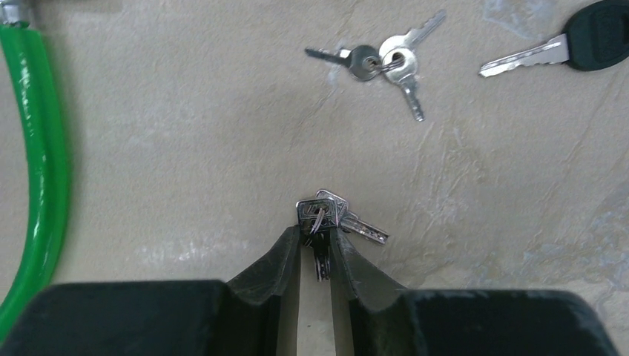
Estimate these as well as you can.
Please estimate how far the point at (137, 262) lies from the point at (47, 114). Answer in cm. Answer: around 7.5cm
Estimate how far the point at (429, 276) lies from the point at (349, 228) in the physical scene. Answer in cm. Answer: around 4.7cm
Give me the depth of the point at (144, 202). Answer in cm. Answer: around 14.9cm
Where along the depth axis is the point at (47, 114), counting from the camera? Answer in cm. Answer: around 13.1cm
Between the point at (144, 202) and the point at (103, 102), what's the distance? Answer in cm. Answer: around 4.7cm
